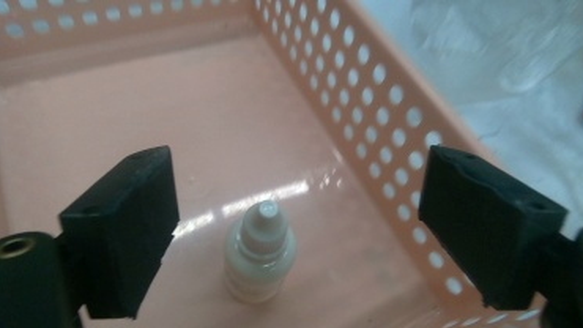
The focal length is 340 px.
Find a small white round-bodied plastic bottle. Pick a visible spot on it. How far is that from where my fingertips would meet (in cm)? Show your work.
Where the fingertips would meet: at (297, 174), depth: about 10.8 cm
Small white round-bodied plastic bottle: at (262, 240), depth: about 12.1 cm
Ahead = object depth - fingertip depth = 12.1 - 10.8 = 1.3 cm
Right of the fingertips: about -1.2 cm
Down from the fingertips: about 2.3 cm
Straight-line distance = sqrt(ahead^2 + right^2 + down^2) = sqrt(1.3^2 + (-1.2)^2 + 2.3^2) = 2.9 cm
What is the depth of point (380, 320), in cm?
18.4
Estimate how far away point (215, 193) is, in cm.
20.6
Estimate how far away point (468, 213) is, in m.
0.09
